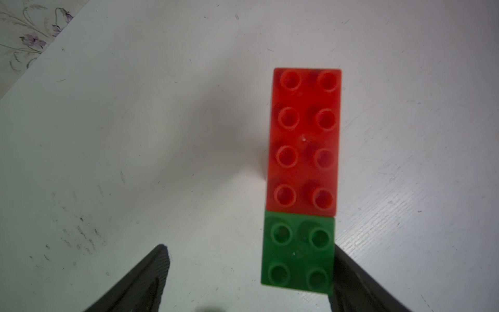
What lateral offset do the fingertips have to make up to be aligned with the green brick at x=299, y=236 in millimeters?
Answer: right by 22
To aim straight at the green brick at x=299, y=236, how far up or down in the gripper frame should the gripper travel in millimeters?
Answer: up by 25
